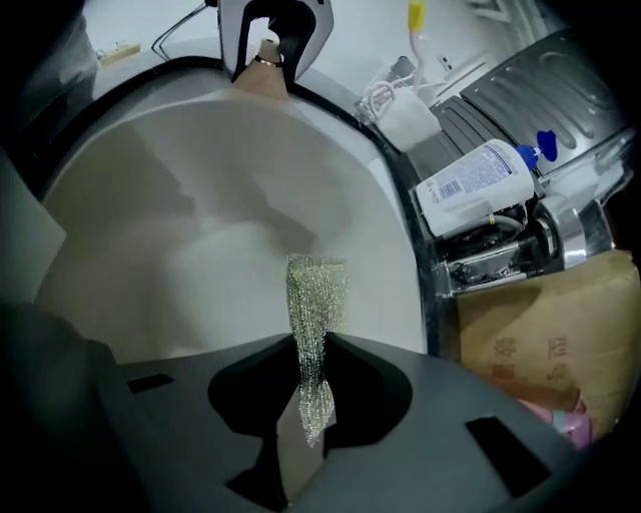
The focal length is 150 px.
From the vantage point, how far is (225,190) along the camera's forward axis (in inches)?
5.14

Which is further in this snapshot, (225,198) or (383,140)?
(383,140)

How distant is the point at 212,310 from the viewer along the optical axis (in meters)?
0.117

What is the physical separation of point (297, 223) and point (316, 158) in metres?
0.072

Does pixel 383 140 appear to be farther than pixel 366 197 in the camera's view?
Yes

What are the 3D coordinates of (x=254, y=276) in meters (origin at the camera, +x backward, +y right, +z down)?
(-0.144, -0.063, 0.021)

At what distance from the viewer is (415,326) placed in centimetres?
12.6

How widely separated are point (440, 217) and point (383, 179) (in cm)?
10.0

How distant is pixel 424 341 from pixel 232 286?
7.79 inches

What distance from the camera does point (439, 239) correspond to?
0.174 meters

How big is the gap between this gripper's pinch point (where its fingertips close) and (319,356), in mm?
23

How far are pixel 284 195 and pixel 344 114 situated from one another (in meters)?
0.158

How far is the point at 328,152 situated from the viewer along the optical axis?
127mm

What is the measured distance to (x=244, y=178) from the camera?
0.128 m

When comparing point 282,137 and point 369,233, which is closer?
point 282,137

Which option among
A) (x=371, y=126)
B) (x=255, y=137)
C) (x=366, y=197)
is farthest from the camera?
(x=371, y=126)

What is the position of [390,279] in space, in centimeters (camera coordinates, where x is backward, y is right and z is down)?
(-13.7, 6.9, 2.3)

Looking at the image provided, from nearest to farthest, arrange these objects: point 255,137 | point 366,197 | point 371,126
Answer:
point 255,137 < point 366,197 < point 371,126

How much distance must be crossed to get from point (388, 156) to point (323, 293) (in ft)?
0.752

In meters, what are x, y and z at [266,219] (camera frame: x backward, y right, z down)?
(-0.159, -0.056, -0.039)

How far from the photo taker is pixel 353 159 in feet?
0.442

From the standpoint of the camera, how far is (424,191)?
172 millimetres

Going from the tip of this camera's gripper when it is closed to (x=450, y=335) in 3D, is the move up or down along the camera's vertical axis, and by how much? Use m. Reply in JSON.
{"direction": "down", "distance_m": 0.043}

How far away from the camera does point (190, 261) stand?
117 millimetres

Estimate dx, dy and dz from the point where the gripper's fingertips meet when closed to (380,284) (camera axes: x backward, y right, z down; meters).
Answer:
(-0.030, 0.066, -0.026)

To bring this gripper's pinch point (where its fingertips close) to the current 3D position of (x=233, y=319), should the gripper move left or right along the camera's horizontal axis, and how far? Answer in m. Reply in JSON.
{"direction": "left", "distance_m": 0.071}

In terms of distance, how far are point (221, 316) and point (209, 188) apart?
12.2cm
